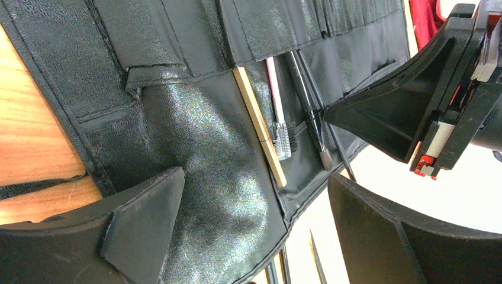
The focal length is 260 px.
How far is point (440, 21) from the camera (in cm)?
47.4
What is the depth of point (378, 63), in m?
0.329
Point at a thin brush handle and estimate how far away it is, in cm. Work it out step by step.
Location: (270, 64)
Edge pixels: (269, 57), (280, 122)
Size in the image = √((280 - 269)² + (122 - 57)²) = 66 px
Real size ≈ 5.1 cm
Distance from the camera = focal length · real size / size in the image = 260 · 5.1 / 66 = 20.1 cm
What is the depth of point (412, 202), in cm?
45.3
